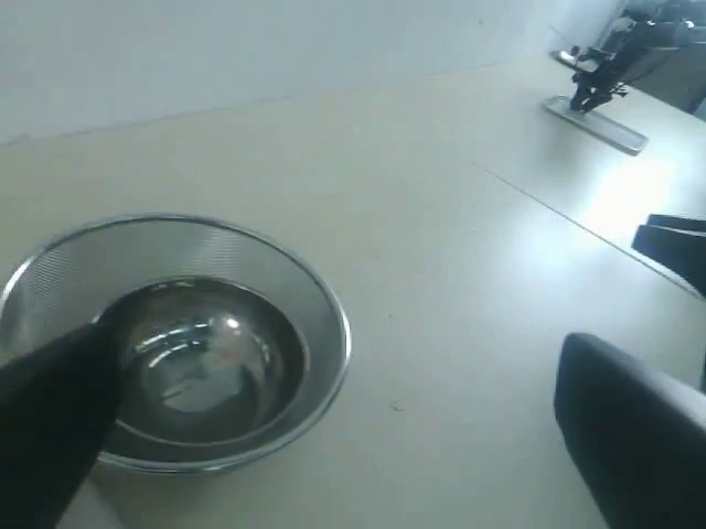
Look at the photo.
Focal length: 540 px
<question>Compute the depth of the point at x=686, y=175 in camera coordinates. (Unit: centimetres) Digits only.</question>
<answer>120.9</answer>
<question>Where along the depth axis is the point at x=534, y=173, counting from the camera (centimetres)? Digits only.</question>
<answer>94.7</answer>
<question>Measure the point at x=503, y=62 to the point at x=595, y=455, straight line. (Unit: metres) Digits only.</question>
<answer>1.434</answer>
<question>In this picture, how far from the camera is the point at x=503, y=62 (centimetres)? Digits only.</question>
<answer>140.5</answer>
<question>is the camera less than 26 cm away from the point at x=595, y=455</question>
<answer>Yes</answer>
